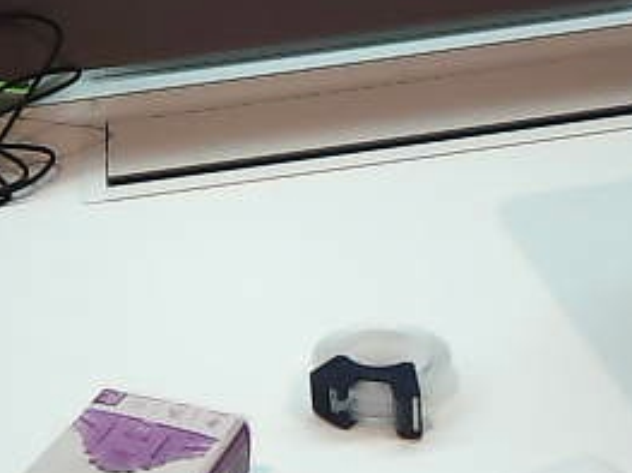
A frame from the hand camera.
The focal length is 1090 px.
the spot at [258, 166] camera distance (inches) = 22
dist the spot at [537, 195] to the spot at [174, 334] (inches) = 7
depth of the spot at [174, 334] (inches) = 17
